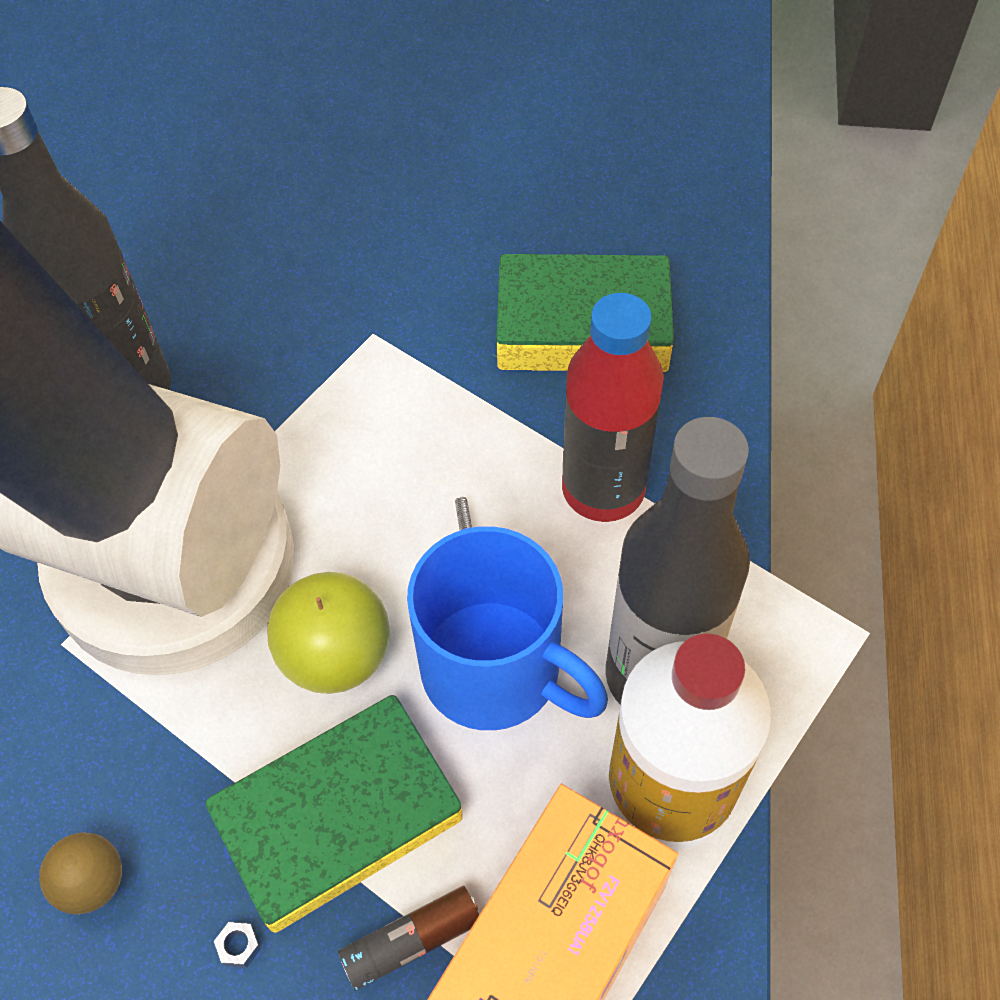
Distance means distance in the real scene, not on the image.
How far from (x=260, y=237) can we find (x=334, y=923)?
0.478 metres

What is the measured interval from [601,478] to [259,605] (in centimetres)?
20.7

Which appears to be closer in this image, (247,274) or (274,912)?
(274,912)

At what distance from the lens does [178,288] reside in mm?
850

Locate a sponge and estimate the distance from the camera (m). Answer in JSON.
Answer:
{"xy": [566, 300], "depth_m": 0.795}

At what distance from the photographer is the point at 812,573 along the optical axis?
5.419 feet

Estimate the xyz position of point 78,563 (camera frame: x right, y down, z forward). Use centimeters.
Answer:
(-21.5, 3.2, 62.8)

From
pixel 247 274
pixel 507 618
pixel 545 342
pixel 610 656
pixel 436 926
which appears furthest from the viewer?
pixel 247 274

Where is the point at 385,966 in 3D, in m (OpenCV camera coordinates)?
(-0.056, 0.228, 0.602)

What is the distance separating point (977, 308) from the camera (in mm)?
1328

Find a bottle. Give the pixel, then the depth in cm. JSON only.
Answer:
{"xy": [611, 411], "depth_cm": 64.9}

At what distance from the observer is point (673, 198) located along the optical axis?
2.904 feet

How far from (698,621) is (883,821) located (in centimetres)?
103.3

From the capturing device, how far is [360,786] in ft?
2.101

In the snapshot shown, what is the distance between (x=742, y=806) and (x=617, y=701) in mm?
87

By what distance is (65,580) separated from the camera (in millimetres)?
694

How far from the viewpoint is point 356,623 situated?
65.3cm

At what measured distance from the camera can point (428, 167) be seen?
35.65 inches

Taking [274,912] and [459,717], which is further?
[459,717]
